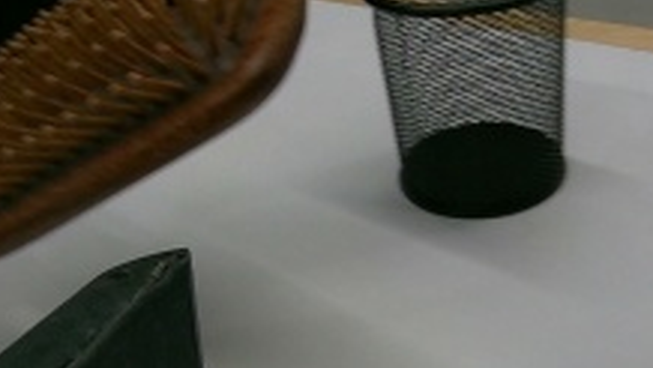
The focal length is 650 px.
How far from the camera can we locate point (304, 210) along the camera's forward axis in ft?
1.050

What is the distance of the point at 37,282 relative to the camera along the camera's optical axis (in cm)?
31.1

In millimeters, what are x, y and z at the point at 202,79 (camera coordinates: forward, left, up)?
(178, 31, 27)

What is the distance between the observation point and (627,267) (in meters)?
0.239

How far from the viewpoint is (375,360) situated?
0.743 ft

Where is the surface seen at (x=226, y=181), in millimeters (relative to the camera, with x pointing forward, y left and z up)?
(362, 52, 1)

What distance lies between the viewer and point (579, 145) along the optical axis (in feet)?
1.064

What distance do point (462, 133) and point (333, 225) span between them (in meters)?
0.076

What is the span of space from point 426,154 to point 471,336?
89 mm

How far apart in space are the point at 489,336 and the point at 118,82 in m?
0.144

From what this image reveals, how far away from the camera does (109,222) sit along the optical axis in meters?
0.345

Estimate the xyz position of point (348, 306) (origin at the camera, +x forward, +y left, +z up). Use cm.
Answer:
(25.4, -1.0, -4.8)

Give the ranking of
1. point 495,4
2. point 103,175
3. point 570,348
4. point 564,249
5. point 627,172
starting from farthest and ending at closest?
point 627,172 > point 564,249 > point 495,4 > point 570,348 > point 103,175

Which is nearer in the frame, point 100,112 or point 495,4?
point 100,112

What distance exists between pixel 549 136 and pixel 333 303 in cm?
11.8

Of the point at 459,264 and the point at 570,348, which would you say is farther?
the point at 459,264

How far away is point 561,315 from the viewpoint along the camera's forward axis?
0.738 feet

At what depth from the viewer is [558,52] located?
0.864 ft

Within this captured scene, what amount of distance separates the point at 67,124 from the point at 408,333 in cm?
13.0

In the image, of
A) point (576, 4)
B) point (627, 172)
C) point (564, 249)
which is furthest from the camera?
point (576, 4)

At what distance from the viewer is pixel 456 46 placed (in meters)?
0.247

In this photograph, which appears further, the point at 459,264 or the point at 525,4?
the point at 459,264

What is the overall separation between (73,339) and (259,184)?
0.915 feet
